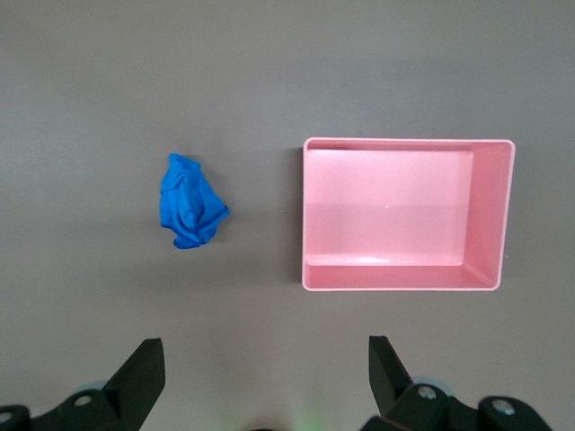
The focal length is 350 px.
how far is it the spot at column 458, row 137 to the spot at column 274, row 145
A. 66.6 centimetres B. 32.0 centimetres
B
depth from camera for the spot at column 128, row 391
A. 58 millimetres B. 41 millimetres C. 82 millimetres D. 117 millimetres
D
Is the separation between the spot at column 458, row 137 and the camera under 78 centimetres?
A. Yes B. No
A
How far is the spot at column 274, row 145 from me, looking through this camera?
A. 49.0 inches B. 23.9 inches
B
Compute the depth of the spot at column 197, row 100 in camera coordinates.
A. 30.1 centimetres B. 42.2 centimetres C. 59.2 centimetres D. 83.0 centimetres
C
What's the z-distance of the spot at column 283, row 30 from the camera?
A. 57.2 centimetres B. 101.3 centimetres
A
